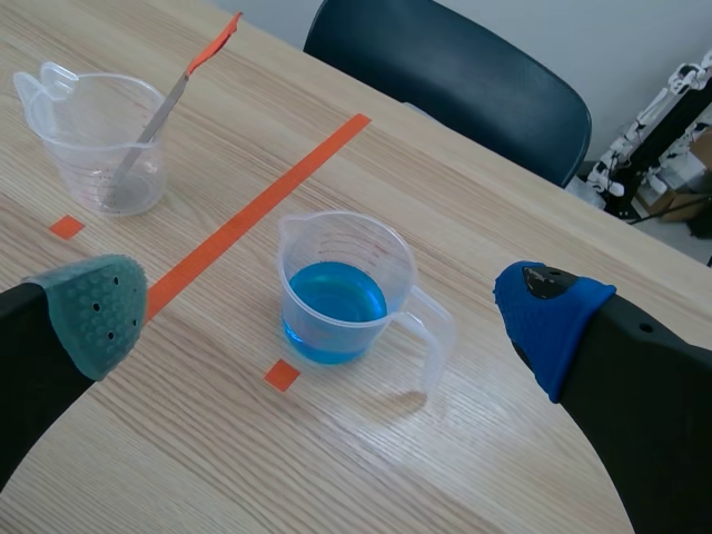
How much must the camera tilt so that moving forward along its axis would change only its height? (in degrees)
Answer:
38
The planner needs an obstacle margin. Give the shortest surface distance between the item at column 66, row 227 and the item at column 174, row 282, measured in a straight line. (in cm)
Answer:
8
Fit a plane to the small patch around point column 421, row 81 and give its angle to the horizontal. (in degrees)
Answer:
81
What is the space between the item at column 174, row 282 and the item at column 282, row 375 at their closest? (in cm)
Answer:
10
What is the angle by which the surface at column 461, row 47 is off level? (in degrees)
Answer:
49
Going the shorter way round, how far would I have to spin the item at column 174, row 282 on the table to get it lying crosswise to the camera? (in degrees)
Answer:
59
